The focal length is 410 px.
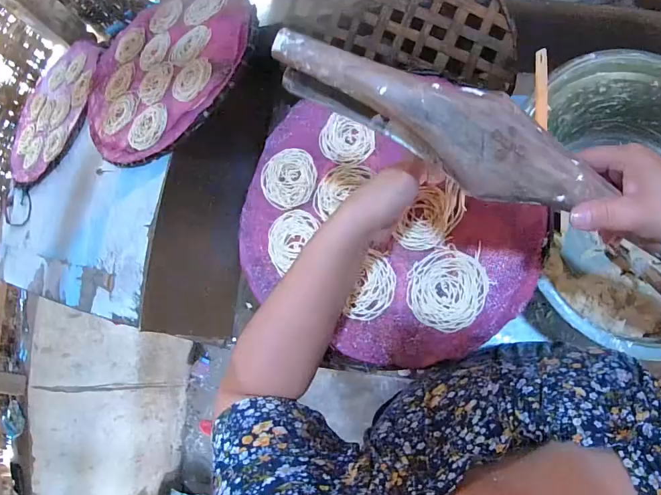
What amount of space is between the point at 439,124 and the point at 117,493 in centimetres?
161.2

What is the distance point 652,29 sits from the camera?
0.428 m

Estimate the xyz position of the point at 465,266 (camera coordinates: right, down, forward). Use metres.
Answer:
(0.136, 0.021, 0.400)

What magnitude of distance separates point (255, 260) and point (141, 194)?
21.2 centimetres

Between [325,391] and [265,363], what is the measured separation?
1082 mm

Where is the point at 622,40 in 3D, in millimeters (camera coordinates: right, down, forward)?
(453, -318, 462)

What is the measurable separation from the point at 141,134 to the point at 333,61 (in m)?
0.434

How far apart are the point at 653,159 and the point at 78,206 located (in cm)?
77.7

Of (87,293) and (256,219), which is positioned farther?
(87,293)

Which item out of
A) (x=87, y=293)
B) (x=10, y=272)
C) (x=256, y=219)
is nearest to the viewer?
(x=256, y=219)

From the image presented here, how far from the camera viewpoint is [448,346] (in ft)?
1.259

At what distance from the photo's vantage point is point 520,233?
15.30 inches

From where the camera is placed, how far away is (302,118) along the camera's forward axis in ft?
1.687

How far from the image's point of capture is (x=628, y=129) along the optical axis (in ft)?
1.746

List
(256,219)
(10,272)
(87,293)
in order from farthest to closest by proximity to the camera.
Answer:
1. (10,272)
2. (87,293)
3. (256,219)

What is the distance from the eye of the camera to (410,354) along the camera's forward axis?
0.395 m

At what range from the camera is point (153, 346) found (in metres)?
1.398

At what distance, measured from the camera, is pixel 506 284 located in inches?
15.09

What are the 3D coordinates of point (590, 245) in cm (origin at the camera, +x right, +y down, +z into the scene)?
(39.0, 0.6, 53.3)

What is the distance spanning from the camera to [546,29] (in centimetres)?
49.3

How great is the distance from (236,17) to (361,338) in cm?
50.6

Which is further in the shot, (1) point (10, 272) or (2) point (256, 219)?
(1) point (10, 272)
